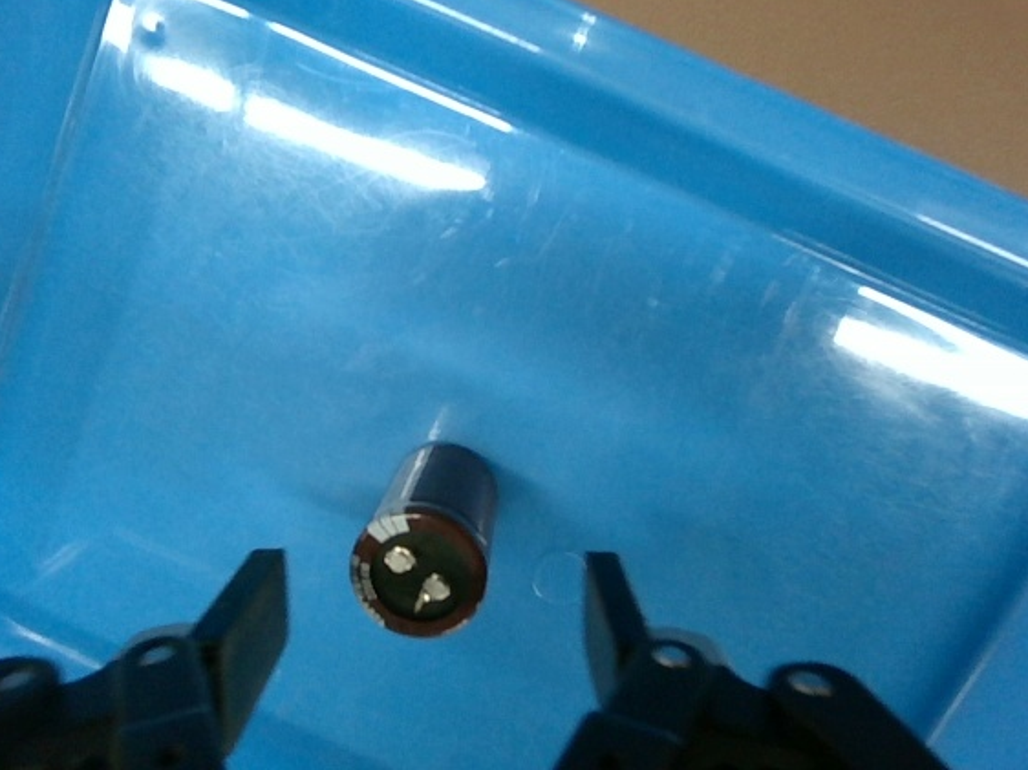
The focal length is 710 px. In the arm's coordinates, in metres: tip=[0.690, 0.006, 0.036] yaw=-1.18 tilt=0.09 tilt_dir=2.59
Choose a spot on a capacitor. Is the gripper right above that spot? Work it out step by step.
Capacitor: pixel (423, 536)
Going straight down, the gripper lands at: (433, 607)
Error right in the picture ≈ 0.000 m
Error up in the picture ≈ 0.022 m
Picture right, in the arm's axes = (cos(yaw), sin(yaw)) = (cos(-1.18), sin(-1.18)) = (0.381, -0.925)
Picture up, in the arm's axes = (-sin(yaw), cos(yaw)) = (0.925, 0.381)
Move = error right × picture right + error up × picture up = 0.000 × (0.381, -0.925) + 0.022 × (0.925, 0.381) = (0.020, 0.008) m
Target = tip + move = (0.690, 0.006) + (0.020, 0.008) = (0.710, 0.014) m
Distance to move = √(0.020² + 0.008²) = 0.022 m
Lined up (within 0.02 m)? 0.022 ≥ 0.02, so no
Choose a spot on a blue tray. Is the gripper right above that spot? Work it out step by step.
Blue tray: pixel (710, 311)
Going straight down, the gripper lands at: (433, 607)
Error right in the picture ≈ 0.071 m
Error up in the picture ≈ 0.064 m
Picture right, in the arm's axes = (cos(yaw), sin(yaw)) = (cos(-1.18), sin(-1.18)) = (0.381, -0.925)
Picture up, in the arm's axes = (-sin(yaw), cos(yaw)) = (0.925, 0.381)
Move = error right × picture right + error up × picture up = 0.071 × (0.381, -0.925) + 0.064 × (0.925, 0.381) = (0.086, -0.041) m
Target = tip + move = (0.690, 0.006) + (0.086, -0.041) = (0.776, -0.035) m
Distance to move = √(0.086² + (-0.041)²) = 0.095 m
Lined up (within 0.02 m)? 0.095 ≥ 0.02, so no
